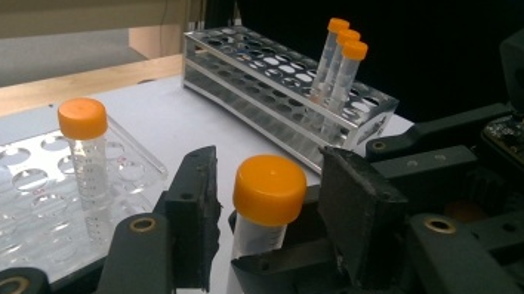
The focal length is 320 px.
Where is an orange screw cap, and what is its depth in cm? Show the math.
Location: (270, 180)
Edges: (236, 185), (304, 196)
Apparent size = √((304 - 236)² + (196 - 185)²) = 69 px
Physical size ≈ 2.0 cm
Depth = focal length · physical size / apparent size = 320 · 2.0 / 69 = 9.3 cm
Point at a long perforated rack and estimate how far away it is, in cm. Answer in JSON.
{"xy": [237, 61], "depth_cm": 35.7}
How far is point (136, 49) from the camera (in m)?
2.194
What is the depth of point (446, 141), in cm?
12.7
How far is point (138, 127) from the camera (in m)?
0.353
